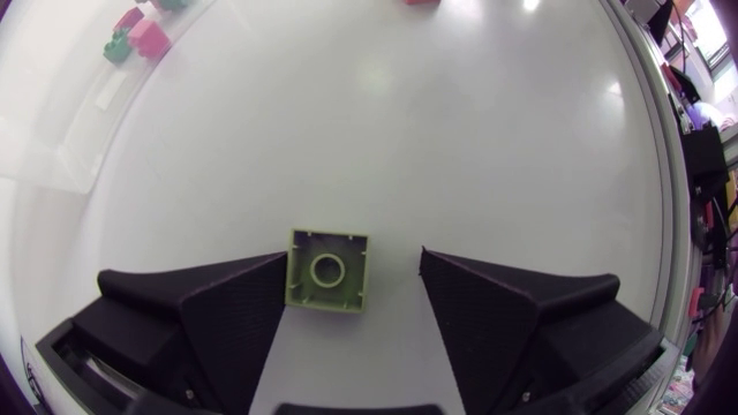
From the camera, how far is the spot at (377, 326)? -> about 11cm
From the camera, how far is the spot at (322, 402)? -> about 10cm
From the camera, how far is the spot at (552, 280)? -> about 5cm
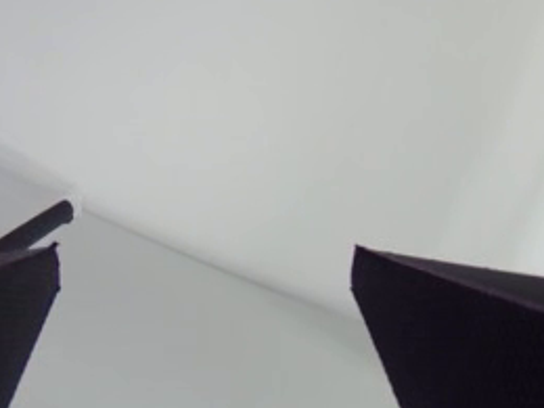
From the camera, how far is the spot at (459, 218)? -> about 70cm
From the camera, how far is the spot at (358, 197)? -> about 69cm
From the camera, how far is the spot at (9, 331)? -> about 7cm
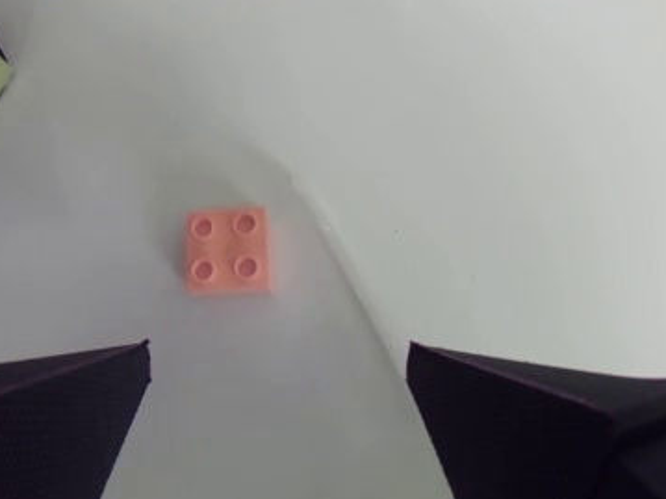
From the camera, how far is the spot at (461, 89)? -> about 19cm
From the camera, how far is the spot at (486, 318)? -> about 17cm
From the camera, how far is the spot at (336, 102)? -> about 19cm
